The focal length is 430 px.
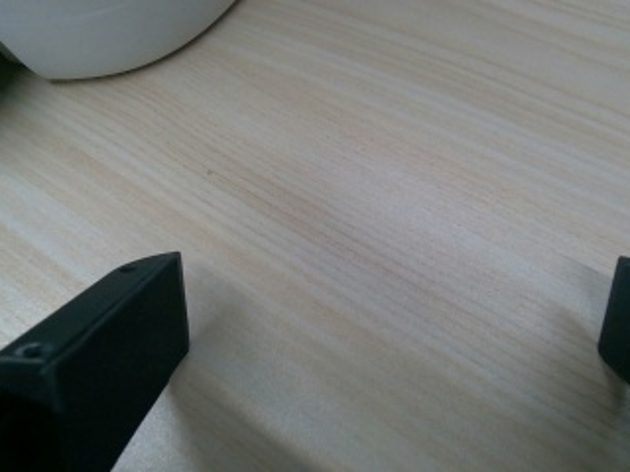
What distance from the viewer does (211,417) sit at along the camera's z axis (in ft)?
0.320

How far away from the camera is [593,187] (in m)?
0.114

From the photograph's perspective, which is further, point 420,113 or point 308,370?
point 420,113

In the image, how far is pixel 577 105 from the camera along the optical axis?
12.6 cm

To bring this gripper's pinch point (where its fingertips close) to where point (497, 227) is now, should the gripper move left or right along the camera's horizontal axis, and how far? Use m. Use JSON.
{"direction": "right", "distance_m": 0.031}

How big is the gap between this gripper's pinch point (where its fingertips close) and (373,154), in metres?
0.033

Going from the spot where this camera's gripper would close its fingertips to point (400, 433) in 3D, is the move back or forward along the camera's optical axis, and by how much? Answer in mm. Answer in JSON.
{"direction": "back", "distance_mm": 19}

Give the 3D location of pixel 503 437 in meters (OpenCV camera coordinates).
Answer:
(0.041, 0.044, 0.090)

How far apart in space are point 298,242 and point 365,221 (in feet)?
0.062

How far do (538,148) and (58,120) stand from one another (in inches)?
5.80

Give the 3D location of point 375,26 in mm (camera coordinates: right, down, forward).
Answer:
(21, -73, 148)

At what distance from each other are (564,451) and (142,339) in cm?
8.8

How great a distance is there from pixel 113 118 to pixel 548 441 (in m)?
0.148

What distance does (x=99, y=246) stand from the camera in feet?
0.392

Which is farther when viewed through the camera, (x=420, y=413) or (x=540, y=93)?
(x=540, y=93)

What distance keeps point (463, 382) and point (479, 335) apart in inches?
0.47

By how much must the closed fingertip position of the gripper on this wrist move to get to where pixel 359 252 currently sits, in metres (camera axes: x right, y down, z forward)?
(-0.006, -0.002, 0.000)

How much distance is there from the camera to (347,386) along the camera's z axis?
0.098 m

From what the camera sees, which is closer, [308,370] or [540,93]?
[308,370]

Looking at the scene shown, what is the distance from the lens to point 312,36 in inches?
5.83

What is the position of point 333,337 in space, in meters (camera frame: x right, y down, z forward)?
(0.005, 0.024, 0.103)

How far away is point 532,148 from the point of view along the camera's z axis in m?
0.121

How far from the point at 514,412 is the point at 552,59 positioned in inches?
4.43

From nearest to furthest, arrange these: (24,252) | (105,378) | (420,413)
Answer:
(105,378)
(420,413)
(24,252)

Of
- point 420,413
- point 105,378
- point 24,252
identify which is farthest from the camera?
point 24,252

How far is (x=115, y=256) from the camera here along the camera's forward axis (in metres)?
0.118

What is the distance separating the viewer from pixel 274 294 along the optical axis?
0.109m
